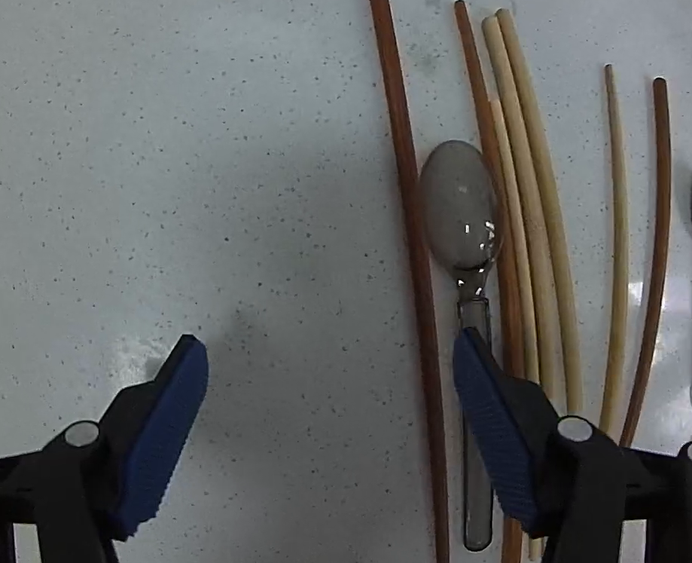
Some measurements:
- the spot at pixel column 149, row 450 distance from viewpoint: 7.5 centimeters.
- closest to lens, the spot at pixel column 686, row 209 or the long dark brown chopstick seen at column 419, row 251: The long dark brown chopstick seen at column 419, row 251.
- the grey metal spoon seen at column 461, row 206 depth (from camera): 17.0 centimeters.
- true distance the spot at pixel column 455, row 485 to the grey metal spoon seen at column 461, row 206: 10.9 centimeters.
